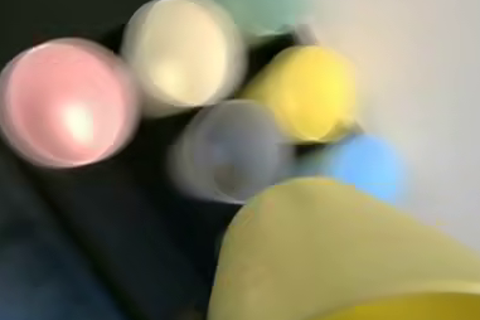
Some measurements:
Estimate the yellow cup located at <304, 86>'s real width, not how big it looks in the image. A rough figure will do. Approximately 0.08 m
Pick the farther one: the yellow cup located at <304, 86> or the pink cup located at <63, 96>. The yellow cup
